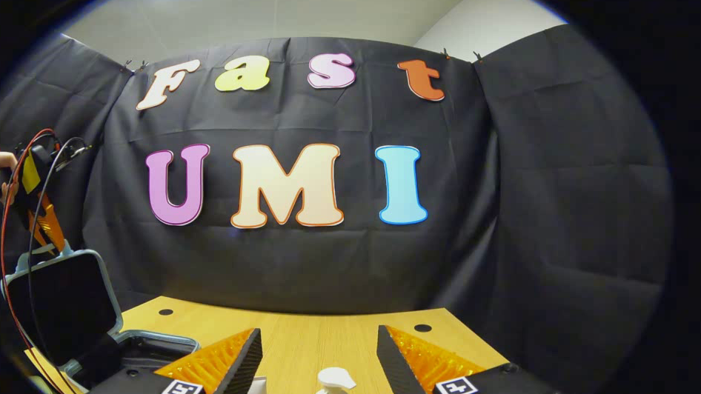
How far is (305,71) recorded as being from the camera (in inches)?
33.59

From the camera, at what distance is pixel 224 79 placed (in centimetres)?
79.6

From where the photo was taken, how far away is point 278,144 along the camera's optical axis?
2.547 feet

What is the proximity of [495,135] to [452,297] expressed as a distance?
81.2cm

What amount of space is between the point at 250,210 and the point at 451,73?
1160mm

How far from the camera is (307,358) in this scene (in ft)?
1.410

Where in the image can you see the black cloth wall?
(550, 212)

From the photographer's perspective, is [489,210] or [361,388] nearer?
[361,388]

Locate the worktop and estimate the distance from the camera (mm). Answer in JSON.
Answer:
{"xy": [307, 340], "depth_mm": 518}

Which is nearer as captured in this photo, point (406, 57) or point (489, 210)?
point (489, 210)

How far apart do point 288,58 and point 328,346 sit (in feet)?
3.997

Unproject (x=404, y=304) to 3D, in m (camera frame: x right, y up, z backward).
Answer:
(0.201, -0.417, -0.744)

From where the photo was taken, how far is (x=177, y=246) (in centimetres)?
65.6

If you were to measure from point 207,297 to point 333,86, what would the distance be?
1027 mm

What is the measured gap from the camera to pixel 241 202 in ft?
2.337

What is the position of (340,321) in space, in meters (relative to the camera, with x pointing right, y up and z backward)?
(-0.021, -0.438, -0.651)

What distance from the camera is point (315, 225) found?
0.739m

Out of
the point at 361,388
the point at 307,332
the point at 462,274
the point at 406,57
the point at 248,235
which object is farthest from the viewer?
the point at 406,57

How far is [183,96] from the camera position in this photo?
0.741 meters

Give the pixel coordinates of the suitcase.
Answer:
[70, 316]
